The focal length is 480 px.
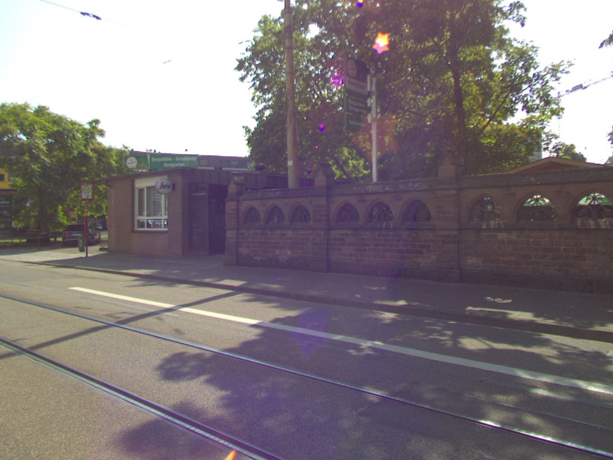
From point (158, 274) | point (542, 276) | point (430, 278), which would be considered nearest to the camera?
point (542, 276)

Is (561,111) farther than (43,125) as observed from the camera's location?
No

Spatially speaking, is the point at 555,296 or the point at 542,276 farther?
the point at 542,276

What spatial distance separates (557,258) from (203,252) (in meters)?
12.5

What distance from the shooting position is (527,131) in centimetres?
1306

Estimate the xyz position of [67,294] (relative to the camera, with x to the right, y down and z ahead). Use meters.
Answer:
(-5.17, 1.35, 10.18)

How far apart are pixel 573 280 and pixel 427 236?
2.96 metres

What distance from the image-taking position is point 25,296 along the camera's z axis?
9944 mm

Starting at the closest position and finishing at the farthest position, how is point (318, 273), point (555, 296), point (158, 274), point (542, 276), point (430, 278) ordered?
point (555, 296), point (542, 276), point (430, 278), point (318, 273), point (158, 274)

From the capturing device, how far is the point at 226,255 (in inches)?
724

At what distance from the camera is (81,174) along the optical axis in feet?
105

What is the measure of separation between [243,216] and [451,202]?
262 inches

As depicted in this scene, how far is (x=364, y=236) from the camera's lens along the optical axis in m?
11.9

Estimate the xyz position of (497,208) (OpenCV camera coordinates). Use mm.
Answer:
(4632, -509, 11760)

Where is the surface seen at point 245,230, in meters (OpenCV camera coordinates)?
(-1.89, -0.01, 14.56)

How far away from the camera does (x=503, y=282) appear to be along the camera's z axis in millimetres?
9821

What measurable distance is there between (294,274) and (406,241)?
3.13 metres

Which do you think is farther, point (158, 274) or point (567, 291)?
point (158, 274)

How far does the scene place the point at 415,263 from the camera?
11.0m

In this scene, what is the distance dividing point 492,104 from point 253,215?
7.40 metres

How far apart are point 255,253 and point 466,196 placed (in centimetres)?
650

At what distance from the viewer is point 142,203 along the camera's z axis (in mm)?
21053

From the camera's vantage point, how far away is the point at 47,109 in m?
31.9
